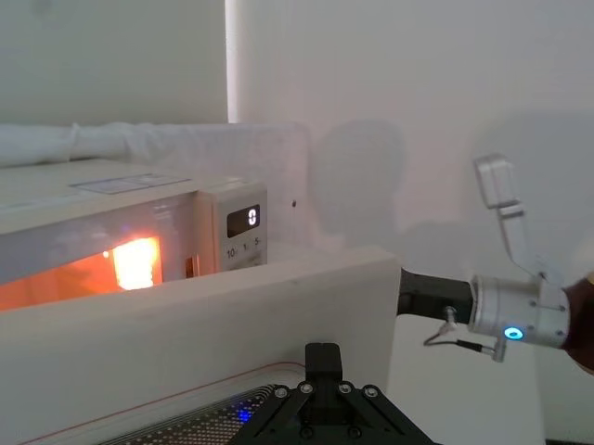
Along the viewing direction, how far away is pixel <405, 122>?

Roughly 97.4cm

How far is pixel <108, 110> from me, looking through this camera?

Roughly 67.4cm

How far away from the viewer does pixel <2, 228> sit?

Roughly 20.6cm

